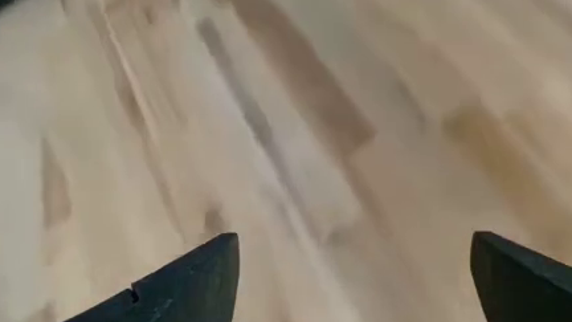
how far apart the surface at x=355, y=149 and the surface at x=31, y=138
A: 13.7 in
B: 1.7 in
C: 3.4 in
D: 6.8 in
A: 13.7 in
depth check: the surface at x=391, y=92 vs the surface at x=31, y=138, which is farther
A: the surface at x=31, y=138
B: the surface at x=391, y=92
A: the surface at x=31, y=138
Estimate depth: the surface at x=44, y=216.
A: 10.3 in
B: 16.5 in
B: 16.5 in
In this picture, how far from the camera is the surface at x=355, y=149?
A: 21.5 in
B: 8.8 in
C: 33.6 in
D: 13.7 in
D: 13.7 in
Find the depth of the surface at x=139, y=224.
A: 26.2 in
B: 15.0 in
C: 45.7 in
B: 15.0 in
